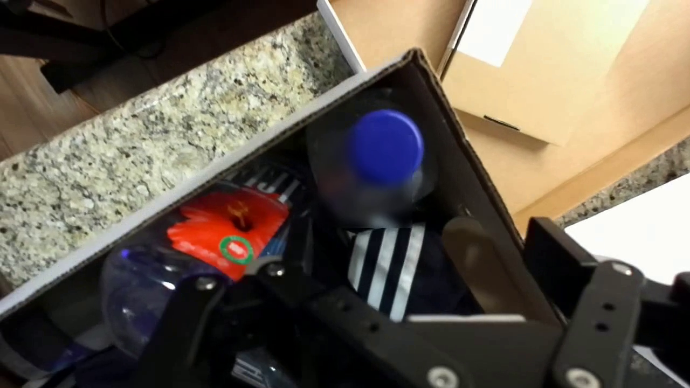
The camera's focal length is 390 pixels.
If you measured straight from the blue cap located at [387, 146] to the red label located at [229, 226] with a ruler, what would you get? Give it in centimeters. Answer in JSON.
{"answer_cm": 8.7}
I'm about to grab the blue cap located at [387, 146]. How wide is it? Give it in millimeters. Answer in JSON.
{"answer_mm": 29}
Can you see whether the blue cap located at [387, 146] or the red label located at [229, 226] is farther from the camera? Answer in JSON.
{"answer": "red label"}
